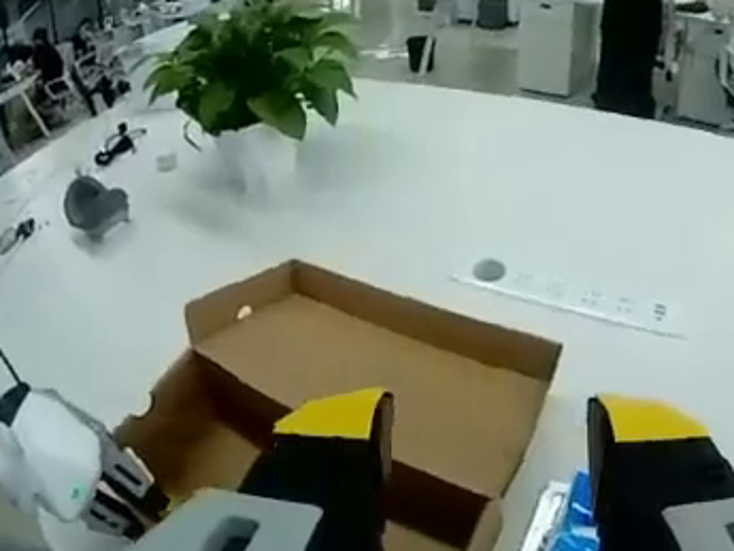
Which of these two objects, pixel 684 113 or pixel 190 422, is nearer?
pixel 190 422

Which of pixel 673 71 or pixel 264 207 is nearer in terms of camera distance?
pixel 264 207

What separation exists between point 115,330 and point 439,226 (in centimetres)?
49.1

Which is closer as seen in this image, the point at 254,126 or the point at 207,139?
the point at 254,126

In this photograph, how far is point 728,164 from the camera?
0.610m

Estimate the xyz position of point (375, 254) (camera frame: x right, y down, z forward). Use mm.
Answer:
(12, -28, 600)

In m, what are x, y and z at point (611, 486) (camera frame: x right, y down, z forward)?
(0.042, 0.042, 0.069)

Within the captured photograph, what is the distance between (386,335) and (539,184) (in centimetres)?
39.0

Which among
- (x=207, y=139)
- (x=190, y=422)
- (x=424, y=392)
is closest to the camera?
(x=424, y=392)

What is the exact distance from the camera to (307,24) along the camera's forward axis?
0.617m

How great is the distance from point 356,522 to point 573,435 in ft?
1.151

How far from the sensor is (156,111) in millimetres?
1293

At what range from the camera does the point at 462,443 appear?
1.008 feet

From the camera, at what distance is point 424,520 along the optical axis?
319mm

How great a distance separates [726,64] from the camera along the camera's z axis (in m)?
1.651

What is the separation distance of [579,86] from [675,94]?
0.725 meters

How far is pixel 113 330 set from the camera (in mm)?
559

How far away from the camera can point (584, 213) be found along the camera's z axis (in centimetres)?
58.5

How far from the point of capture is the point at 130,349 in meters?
0.529

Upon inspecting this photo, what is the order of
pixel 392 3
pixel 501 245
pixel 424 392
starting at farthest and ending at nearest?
pixel 392 3 → pixel 501 245 → pixel 424 392

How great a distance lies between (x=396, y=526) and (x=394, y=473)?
0.247ft

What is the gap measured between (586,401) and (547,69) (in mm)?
3009

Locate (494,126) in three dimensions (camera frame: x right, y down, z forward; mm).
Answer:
(255, -301, 846)
